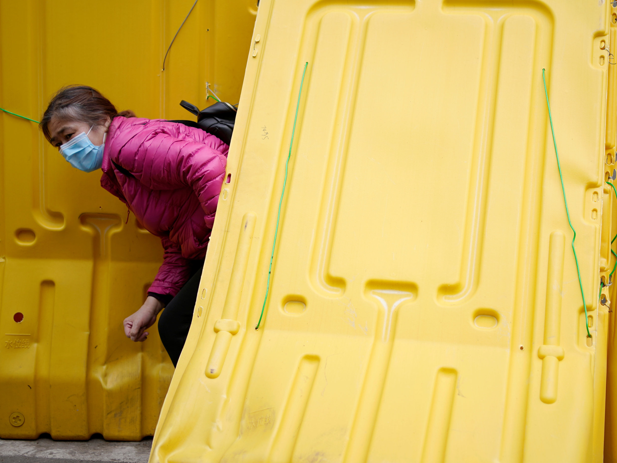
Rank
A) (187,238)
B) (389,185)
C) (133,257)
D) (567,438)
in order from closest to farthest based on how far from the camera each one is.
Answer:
(567,438)
(389,185)
(187,238)
(133,257)

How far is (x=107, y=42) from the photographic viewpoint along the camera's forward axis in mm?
2870

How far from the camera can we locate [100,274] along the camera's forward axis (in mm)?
3014

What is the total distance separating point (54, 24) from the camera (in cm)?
288

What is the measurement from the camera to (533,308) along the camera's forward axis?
1959mm

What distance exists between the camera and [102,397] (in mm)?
3024

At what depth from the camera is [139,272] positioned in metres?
2.99

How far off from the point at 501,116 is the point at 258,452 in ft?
4.05

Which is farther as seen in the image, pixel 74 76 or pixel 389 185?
pixel 74 76

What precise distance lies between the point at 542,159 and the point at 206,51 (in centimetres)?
148

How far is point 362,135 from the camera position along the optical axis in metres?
2.21

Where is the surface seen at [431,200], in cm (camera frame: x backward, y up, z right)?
(-209, 10, 38)

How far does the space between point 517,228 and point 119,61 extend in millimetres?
1783

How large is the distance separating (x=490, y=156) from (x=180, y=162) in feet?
3.32

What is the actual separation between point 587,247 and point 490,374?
0.48 metres

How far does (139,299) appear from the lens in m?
3.00

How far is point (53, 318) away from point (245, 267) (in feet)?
4.17

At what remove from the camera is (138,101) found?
2.90 meters

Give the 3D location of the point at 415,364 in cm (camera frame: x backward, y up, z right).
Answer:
(-193, -37, 30)

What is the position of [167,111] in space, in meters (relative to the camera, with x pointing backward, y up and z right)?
(-2.89, 0.50, -0.58)

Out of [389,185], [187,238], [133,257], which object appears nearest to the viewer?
[389,185]

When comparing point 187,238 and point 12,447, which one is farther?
point 12,447

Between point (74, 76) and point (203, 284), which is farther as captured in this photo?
point (74, 76)
